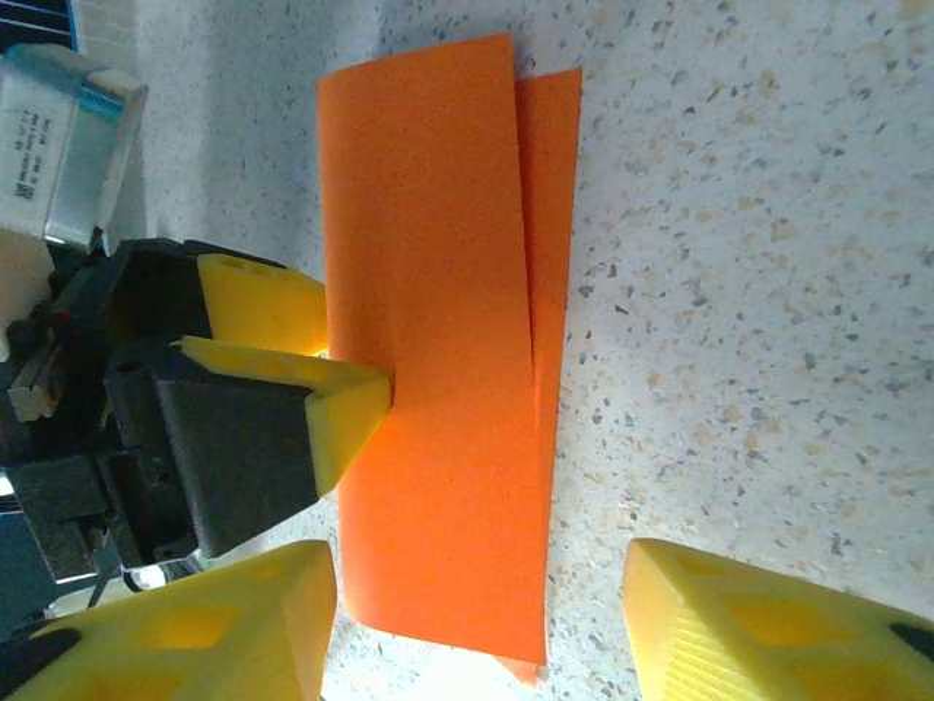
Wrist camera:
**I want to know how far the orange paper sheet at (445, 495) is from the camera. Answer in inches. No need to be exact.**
Somewhere near 7 inches.

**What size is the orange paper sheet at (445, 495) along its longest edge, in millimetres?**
Roughly 196 millimetres.

